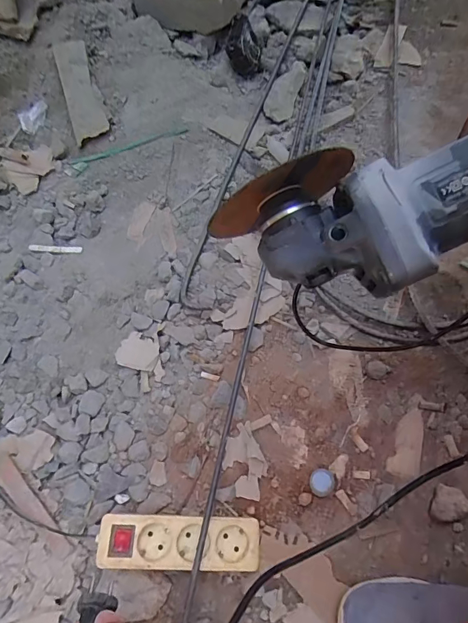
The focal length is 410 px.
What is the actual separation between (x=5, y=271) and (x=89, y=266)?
130 mm

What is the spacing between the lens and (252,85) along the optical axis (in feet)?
2.767

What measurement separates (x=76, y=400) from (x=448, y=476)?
50.2cm

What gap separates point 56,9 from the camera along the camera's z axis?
0.827m

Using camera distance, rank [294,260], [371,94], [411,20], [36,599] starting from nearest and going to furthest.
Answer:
[294,260] < [36,599] < [371,94] < [411,20]

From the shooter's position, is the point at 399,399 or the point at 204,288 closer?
the point at 399,399

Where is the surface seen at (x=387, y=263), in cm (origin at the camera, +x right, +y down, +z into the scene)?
(8.4, -2.6, 22.2)

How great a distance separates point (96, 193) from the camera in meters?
0.700

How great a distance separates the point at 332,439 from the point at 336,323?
0.165 meters

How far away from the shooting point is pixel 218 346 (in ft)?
1.968

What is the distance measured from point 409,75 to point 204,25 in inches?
17.66

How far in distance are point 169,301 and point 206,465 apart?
24.5cm

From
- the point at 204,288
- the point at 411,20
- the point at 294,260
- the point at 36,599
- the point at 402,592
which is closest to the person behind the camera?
the point at 294,260

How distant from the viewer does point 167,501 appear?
1.723 ft

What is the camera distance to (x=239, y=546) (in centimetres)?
48.1

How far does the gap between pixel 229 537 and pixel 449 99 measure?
86.5 cm

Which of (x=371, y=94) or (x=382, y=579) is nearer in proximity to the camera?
(x=382, y=579)

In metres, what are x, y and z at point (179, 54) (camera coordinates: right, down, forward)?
(-0.117, -0.556, 0.879)

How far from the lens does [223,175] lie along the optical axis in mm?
747

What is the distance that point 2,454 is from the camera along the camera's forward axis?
1.772 ft

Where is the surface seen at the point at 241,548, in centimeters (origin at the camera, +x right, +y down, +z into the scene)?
(0.9, 28.0, 48.0)

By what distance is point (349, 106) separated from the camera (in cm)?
80.9

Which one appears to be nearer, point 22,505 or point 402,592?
point 402,592
